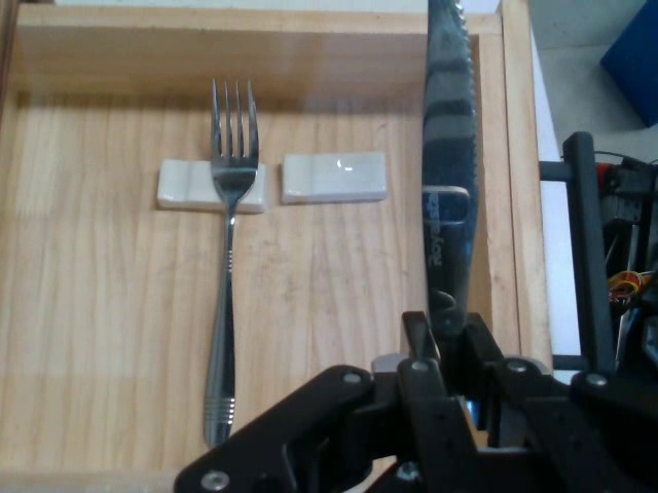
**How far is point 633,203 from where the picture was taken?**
Depth: 0.780 m.

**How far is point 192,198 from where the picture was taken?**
Depth: 0.444 m.

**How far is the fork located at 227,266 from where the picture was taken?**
Depth: 0.439 m.

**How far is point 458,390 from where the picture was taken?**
Depth: 0.170 m.

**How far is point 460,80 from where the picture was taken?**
Depth: 0.165 m.

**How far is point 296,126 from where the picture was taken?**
Depth: 0.476 m.

